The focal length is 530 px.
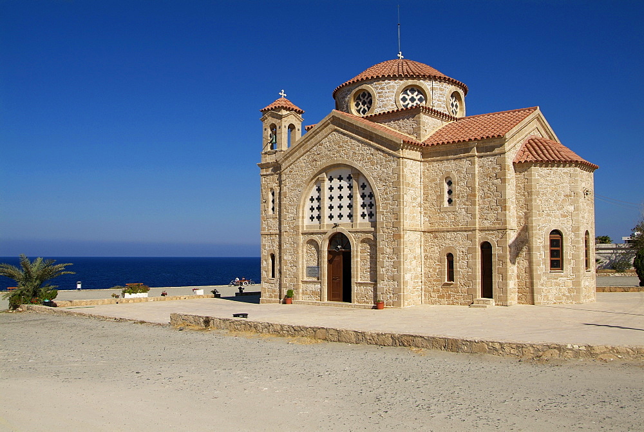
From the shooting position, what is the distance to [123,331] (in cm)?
1686

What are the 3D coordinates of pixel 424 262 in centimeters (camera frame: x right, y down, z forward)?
(405, 185, 2102)

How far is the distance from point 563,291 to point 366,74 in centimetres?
1248

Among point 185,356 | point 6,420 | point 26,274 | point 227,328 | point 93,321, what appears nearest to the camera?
point 6,420

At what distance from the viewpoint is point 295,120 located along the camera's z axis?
24719 millimetres

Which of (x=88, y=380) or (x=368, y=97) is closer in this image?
(x=88, y=380)

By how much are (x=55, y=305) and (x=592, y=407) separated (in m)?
22.4

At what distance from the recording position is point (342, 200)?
21.8 metres

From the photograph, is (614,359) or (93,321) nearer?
(614,359)

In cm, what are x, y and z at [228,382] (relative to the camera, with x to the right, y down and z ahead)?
(-178, 316, 1005)

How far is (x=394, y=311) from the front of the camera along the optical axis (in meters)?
18.8

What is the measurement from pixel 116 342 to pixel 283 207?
10.4 m

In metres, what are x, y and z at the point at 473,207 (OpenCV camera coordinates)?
(5.71, -0.30, 20.03)

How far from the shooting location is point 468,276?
20.0 meters

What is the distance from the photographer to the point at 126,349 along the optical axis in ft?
45.0

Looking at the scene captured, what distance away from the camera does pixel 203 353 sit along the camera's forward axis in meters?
12.9

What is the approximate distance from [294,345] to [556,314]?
334 inches

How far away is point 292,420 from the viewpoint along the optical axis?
7773 millimetres

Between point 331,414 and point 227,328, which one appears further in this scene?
point 227,328

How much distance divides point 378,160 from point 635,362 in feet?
39.8

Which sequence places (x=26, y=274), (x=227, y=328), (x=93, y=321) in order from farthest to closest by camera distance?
1. (x=26, y=274)
2. (x=93, y=321)
3. (x=227, y=328)

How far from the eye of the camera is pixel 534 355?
36.0 ft

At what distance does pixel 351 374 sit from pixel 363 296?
1034 centimetres
